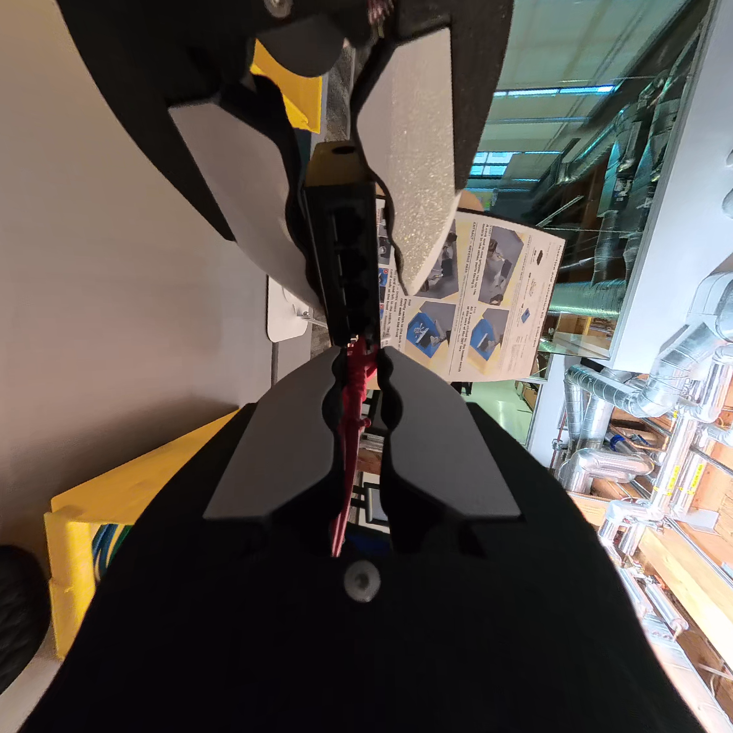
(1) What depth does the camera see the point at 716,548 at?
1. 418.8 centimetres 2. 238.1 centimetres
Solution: 2
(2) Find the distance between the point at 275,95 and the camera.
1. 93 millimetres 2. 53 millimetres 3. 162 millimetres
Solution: 1
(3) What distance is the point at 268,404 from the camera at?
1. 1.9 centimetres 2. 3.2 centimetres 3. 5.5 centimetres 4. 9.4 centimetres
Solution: 4
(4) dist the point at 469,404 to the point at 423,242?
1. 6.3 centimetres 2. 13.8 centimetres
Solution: 1
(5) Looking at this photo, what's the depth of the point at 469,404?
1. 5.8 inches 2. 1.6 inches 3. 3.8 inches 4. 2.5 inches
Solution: 3
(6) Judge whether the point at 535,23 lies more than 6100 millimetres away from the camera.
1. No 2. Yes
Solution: 1
